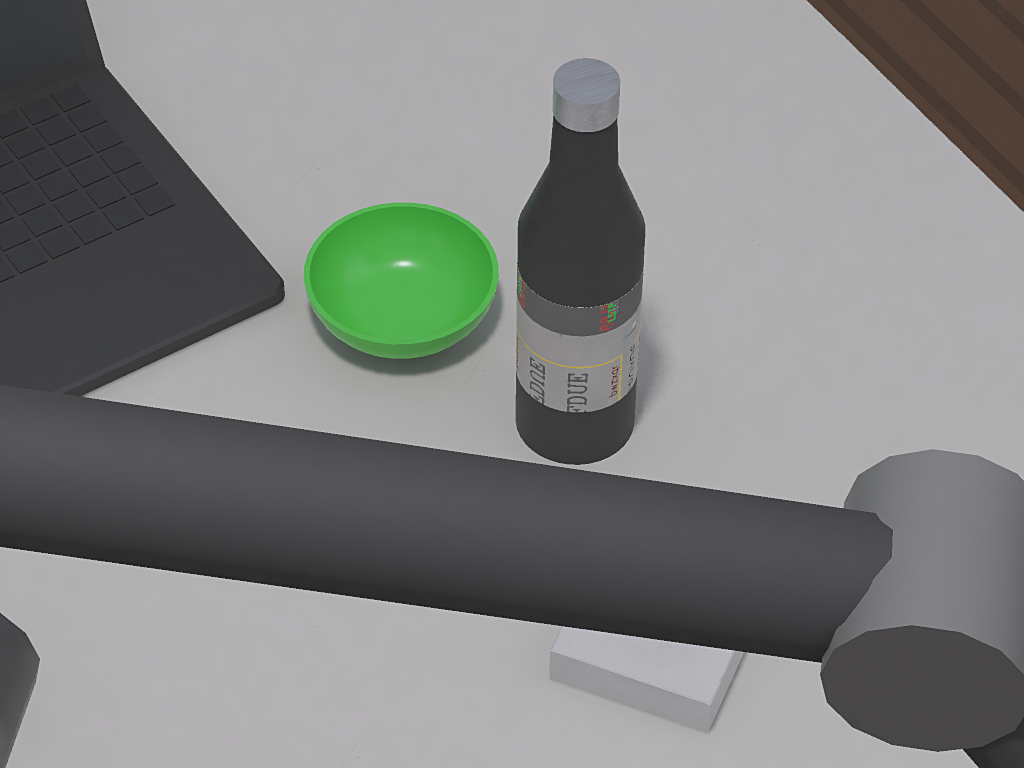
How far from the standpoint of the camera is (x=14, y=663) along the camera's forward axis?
1.13m

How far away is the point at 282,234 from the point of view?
5.146ft

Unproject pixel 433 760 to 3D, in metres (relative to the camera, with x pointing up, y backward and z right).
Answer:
(-0.172, -1.349, -0.036)

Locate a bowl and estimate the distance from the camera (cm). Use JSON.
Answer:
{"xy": [401, 279], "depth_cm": 154.2}

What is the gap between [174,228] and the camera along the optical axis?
1.55 m

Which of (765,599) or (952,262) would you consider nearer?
(765,599)

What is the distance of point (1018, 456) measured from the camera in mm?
1471

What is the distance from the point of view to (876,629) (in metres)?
1.01

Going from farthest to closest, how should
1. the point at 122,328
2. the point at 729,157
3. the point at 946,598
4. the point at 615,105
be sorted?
the point at 729,157, the point at 122,328, the point at 615,105, the point at 946,598

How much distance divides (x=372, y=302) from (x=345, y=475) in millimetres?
526

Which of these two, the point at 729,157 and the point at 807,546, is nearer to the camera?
the point at 807,546

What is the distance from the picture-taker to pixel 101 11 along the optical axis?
1684mm

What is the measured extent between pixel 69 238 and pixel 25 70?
0.12m

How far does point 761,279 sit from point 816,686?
26.1 cm

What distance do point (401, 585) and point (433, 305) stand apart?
0.53m

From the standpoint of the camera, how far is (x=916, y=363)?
4.957 ft

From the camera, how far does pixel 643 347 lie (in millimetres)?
1517

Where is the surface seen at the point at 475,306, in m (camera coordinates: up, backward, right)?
(0.040, -1.517, -0.019)
